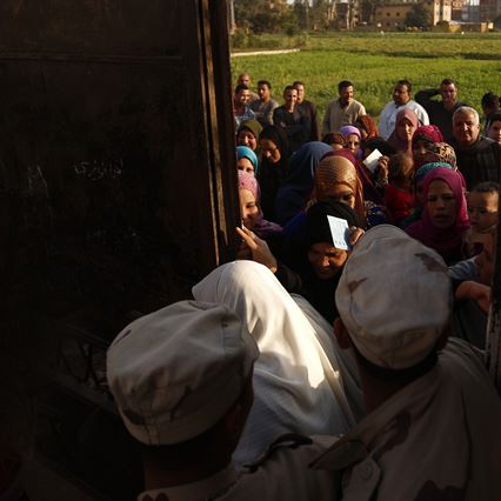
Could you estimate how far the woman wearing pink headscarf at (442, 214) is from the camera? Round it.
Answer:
Approx. 3.0 m.
